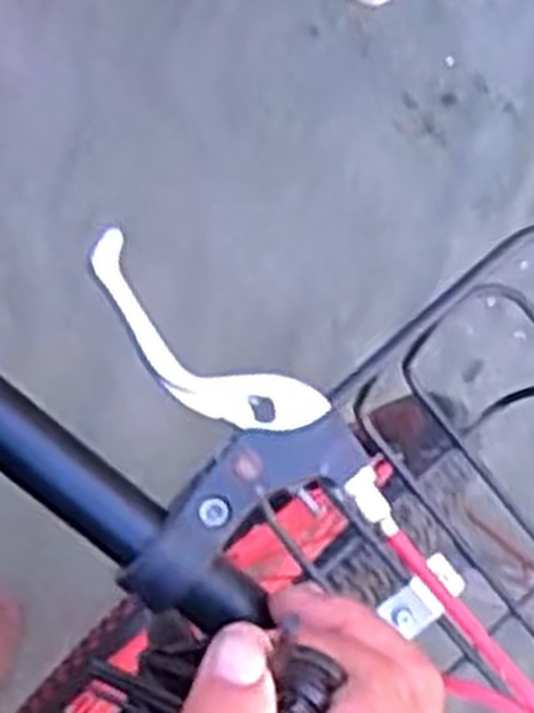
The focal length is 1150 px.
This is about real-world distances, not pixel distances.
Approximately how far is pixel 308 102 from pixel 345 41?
80 mm

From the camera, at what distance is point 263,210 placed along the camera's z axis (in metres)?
1.286

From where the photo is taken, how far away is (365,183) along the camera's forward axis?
131.7 centimetres

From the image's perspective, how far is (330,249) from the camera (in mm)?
1271

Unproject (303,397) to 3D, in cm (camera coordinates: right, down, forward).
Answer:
(1.2, 1.3, 36.4)

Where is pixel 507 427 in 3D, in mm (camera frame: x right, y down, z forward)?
(253, 73, 1185)

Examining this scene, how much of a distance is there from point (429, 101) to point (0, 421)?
3.415ft

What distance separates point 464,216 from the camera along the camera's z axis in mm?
1271

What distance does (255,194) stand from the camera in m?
1.291

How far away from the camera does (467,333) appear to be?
1.241 m

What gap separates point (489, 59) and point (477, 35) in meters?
0.030

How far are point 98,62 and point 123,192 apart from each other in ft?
0.588

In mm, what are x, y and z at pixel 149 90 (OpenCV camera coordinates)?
(-130, -297, 1367)

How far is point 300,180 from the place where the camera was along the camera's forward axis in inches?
50.87

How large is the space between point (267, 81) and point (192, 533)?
1.063 m

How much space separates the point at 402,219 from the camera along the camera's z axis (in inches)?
50.74

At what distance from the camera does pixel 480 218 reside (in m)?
1.265

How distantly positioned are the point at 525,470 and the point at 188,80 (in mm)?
588
